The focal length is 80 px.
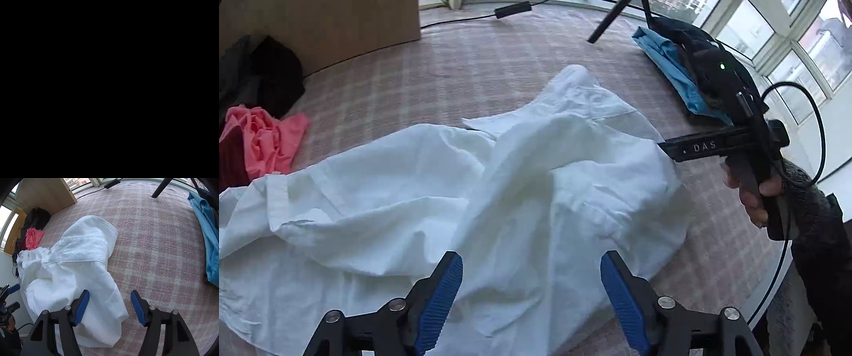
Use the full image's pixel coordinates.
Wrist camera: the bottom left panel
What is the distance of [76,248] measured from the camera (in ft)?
0.319

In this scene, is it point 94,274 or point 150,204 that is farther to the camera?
point 150,204

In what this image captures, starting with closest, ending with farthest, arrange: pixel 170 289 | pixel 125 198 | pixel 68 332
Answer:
pixel 68 332 → pixel 170 289 → pixel 125 198

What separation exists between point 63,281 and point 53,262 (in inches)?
1.22

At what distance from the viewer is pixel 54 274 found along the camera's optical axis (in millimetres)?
100

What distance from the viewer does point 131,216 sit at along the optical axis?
131mm

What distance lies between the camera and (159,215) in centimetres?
11.1

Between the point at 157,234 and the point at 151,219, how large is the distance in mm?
34

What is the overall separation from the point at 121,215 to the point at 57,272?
5.85 inches

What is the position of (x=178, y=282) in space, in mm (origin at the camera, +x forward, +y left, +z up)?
(85, -92, -17)

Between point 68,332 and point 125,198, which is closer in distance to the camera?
point 68,332

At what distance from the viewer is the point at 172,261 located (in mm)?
93

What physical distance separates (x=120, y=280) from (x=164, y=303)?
0.071m

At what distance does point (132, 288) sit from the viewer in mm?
107

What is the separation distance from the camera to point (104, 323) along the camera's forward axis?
99 millimetres

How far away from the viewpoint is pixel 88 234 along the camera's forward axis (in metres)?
0.100

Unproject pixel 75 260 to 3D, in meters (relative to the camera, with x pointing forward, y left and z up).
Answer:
(0.096, 0.042, 0.010)

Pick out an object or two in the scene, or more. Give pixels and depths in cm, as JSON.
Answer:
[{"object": "rumpled white garment", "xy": [76, 265], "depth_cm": 9.8}, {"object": "pink plaid bed cover", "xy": [157, 246], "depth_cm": 10.5}]
